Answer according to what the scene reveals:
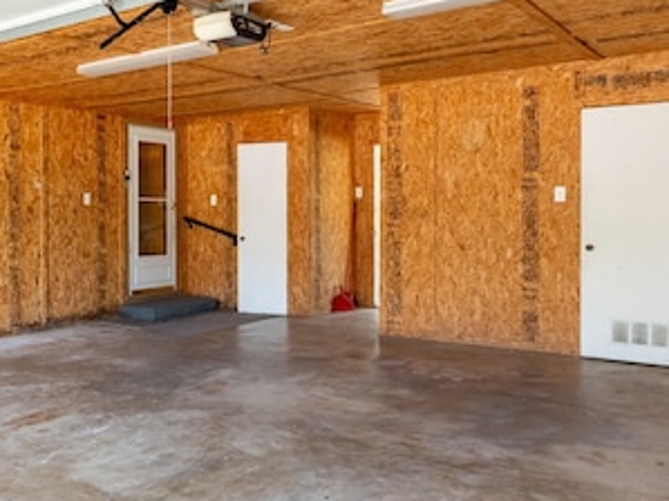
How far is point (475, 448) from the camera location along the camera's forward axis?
4202 millimetres

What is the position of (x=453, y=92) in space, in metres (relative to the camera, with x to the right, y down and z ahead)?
(1.10, -1.55, 7.41)

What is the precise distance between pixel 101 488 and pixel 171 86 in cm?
445

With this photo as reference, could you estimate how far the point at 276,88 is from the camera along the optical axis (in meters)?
7.32

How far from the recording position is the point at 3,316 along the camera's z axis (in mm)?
7114

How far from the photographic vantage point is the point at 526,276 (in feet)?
23.6

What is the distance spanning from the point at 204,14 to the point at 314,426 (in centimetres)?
261

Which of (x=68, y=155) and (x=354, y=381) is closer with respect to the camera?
(x=354, y=381)

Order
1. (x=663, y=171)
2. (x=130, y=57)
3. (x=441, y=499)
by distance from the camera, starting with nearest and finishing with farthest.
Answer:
(x=441, y=499) → (x=130, y=57) → (x=663, y=171)

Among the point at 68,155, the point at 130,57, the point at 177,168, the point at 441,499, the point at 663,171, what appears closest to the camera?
the point at 441,499

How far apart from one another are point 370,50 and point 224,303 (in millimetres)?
4634

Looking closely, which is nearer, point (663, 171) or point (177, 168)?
point (663, 171)

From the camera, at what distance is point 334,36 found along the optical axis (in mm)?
5247

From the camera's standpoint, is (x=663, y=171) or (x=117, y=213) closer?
(x=663, y=171)

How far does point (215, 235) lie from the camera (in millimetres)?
9460

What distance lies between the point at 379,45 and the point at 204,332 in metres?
3.64

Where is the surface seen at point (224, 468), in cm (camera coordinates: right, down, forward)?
(-57, 112, 362)

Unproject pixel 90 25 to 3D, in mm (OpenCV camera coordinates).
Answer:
(-1588, -1472, 4446)

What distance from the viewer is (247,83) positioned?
696cm

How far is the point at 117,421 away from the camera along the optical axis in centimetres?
435

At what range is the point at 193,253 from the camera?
9587 millimetres

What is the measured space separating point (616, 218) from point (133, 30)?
445cm

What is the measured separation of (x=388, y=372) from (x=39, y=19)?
12.5 feet
